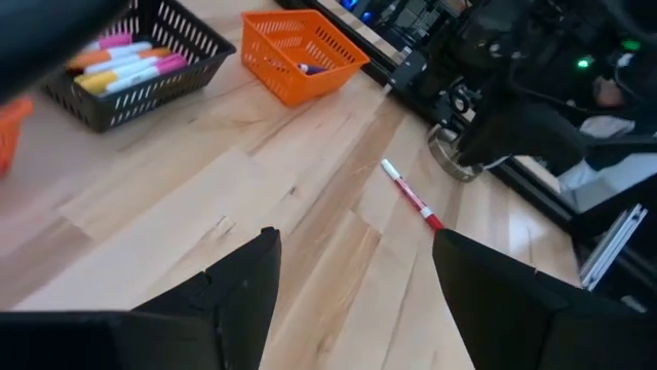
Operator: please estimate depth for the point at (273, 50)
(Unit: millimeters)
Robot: 365 millimeters, roughly.
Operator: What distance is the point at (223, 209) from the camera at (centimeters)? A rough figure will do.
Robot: 28 centimeters.
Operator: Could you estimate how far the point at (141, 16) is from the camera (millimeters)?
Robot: Roughly 333 millimeters.
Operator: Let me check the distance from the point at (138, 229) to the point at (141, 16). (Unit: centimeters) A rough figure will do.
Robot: About 23 centimeters.
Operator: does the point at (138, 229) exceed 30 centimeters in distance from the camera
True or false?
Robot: false
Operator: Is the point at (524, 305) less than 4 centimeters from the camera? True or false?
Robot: false
